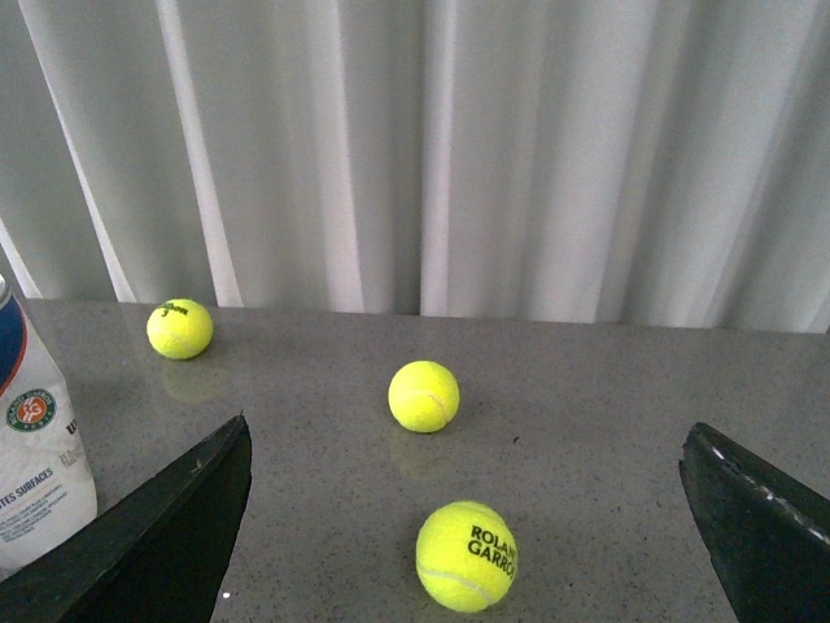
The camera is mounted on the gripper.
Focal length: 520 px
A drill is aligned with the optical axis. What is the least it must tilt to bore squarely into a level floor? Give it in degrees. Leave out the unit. 61
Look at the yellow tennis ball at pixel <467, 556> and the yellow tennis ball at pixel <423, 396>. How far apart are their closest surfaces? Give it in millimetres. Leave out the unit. 123
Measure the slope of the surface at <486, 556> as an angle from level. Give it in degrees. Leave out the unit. 39
